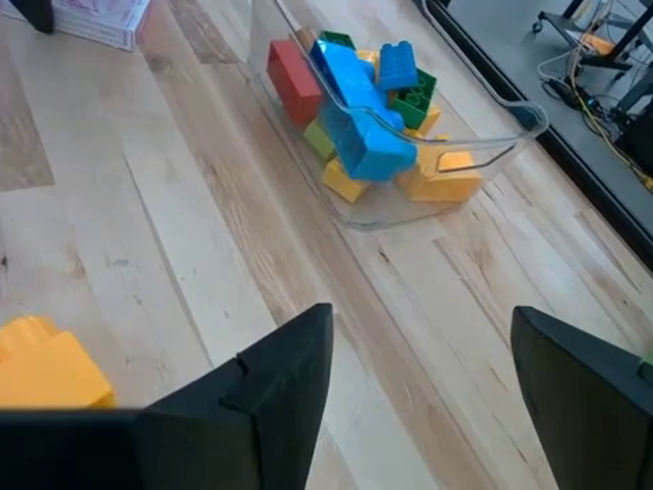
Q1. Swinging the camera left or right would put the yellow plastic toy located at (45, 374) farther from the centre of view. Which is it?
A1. right

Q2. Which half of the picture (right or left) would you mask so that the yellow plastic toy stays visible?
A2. right

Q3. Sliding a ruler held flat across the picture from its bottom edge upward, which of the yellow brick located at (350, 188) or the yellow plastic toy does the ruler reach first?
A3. the yellow plastic toy

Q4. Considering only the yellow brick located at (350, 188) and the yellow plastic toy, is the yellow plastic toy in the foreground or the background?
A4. the foreground

